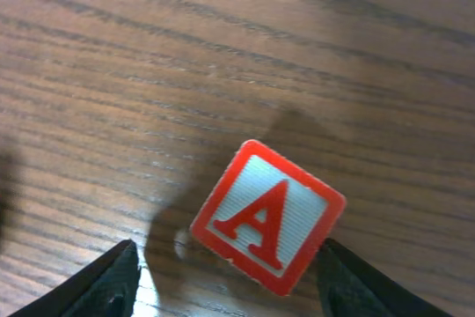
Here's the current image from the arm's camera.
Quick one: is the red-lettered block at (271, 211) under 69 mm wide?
Yep

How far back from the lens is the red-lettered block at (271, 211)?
Its depth is about 7 cm.

